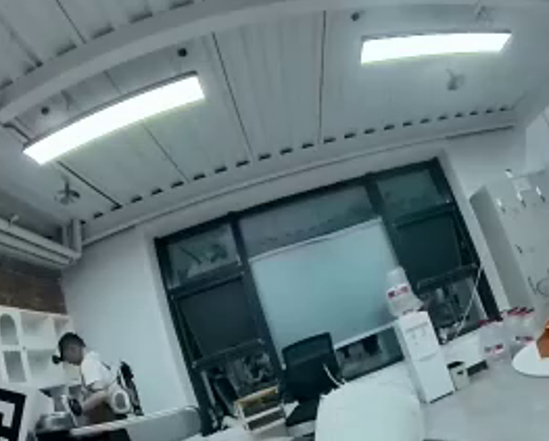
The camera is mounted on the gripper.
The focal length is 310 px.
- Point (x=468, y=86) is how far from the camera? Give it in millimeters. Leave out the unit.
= 2995
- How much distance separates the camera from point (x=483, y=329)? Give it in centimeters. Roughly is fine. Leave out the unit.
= 260
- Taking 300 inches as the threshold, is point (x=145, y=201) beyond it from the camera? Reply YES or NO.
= NO
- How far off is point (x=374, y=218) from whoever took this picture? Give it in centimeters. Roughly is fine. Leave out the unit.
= 373
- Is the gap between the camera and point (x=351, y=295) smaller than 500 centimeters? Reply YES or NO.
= YES
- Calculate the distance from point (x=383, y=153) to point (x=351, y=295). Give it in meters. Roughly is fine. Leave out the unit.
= 1.69
